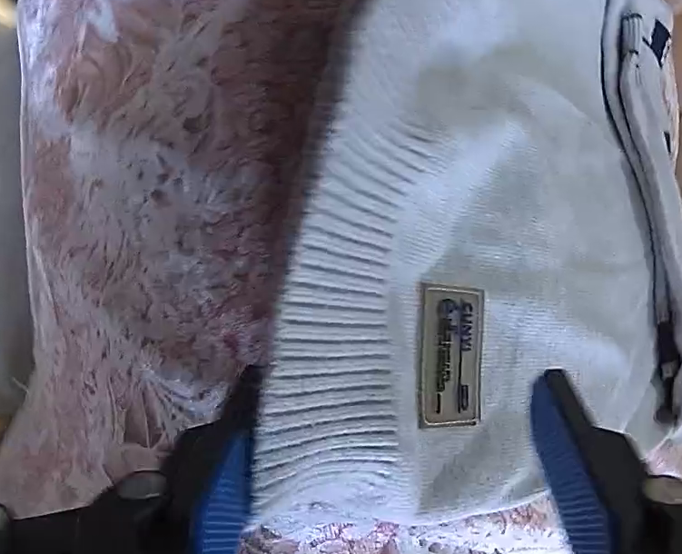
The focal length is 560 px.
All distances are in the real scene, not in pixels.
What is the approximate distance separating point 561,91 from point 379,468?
200mm

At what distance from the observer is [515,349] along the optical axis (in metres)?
0.188

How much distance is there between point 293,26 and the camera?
17.2cm

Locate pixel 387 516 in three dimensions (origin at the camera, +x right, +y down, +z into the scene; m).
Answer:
(0.012, 0.072, 0.158)

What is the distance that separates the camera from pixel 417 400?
16.0cm

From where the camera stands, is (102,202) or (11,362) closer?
(102,202)

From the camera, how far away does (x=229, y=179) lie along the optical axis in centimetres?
17.1

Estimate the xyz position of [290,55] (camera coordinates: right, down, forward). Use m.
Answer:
(-0.018, -0.071, 0.171)

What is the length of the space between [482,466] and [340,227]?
9.3 centimetres

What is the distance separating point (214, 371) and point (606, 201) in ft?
0.682

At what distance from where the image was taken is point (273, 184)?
166mm

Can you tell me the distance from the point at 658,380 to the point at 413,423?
0.681 feet

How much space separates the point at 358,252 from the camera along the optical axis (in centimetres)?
14.7

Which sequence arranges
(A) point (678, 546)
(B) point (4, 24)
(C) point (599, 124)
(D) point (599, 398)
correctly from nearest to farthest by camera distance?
(A) point (678, 546) < (D) point (599, 398) < (C) point (599, 124) < (B) point (4, 24)

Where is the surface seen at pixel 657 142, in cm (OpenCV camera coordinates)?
(21.6, -9.1, 33.4)

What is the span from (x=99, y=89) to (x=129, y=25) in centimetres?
3.5

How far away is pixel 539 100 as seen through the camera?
0.227m

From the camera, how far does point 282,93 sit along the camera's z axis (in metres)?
0.170

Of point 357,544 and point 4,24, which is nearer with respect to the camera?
point 357,544

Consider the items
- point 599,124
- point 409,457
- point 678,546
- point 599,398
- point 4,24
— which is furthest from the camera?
point 4,24

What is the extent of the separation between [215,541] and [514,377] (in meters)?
0.133

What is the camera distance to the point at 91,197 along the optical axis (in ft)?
0.762

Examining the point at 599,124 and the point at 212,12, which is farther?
the point at 599,124
